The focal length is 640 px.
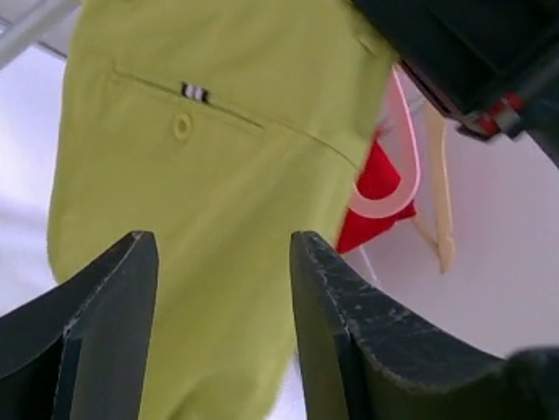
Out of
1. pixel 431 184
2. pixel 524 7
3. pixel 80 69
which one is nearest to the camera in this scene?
pixel 524 7

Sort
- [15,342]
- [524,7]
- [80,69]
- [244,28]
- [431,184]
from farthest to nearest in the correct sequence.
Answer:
[431,184] > [80,69] > [244,28] > [524,7] > [15,342]

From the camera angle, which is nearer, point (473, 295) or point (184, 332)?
point (184, 332)

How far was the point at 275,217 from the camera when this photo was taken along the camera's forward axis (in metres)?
0.30

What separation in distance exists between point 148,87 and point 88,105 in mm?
40

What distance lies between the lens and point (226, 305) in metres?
0.30

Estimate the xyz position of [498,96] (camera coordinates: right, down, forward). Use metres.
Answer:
(0.093, -0.048, 0.273)

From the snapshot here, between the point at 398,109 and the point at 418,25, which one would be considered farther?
the point at 398,109

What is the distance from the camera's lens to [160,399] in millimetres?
309

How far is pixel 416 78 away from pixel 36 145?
50.1cm

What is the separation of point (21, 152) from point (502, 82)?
1.743 feet

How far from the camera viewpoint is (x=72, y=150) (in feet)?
1.15

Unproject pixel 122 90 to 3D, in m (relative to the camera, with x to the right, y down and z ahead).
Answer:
(-0.084, -0.064, 0.332)

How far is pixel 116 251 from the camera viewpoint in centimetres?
12.6

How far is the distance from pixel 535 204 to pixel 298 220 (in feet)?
2.16

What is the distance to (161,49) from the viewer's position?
324 millimetres

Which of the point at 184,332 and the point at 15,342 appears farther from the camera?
the point at 184,332

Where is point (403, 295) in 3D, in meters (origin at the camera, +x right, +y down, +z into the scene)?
(0.177, 0.121, 0.931)

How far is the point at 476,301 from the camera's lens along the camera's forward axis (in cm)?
87.9

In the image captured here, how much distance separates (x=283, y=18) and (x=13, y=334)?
24.2cm

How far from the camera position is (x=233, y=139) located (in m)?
0.31

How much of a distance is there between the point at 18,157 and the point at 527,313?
2.138 feet

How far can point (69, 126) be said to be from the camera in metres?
0.35
